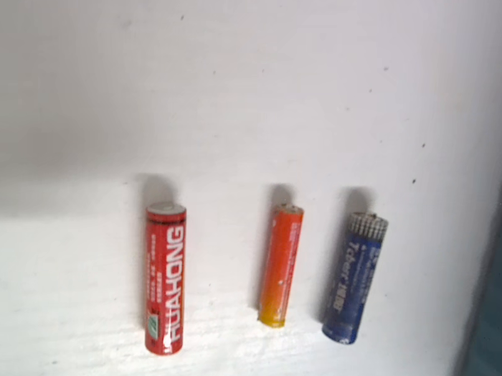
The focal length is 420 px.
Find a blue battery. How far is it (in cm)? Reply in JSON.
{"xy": [355, 276], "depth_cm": 15.6}
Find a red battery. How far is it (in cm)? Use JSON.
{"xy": [164, 279], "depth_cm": 14.0}
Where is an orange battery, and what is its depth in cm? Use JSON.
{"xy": [279, 266], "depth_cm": 15.0}
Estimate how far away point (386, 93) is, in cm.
15.3
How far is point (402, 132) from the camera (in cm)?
16.0
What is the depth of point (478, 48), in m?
0.159
